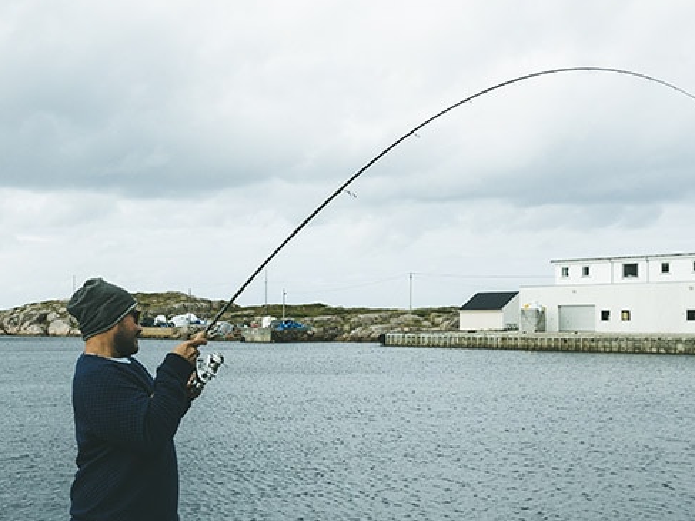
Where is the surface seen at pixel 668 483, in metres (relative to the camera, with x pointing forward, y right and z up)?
(26.32, 8.05, -5.83)

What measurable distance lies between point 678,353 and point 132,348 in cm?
8547

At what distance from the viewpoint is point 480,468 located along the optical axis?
28.8 meters

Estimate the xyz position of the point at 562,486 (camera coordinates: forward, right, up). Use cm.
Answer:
(2587, 540, -590)

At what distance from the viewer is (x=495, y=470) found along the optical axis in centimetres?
2849

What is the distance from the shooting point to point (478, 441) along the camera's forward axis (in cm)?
3503

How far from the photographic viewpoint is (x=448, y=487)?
25.5 m

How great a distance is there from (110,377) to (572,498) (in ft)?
68.4

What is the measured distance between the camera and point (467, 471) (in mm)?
28221

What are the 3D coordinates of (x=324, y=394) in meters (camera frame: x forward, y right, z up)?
(57.46, -1.52, -8.10)

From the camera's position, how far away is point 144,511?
496 cm

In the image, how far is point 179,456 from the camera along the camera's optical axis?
103 ft

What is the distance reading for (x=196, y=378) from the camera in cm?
521

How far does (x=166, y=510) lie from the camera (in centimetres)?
508

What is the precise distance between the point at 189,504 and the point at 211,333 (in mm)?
17232

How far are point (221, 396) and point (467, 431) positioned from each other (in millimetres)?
23991
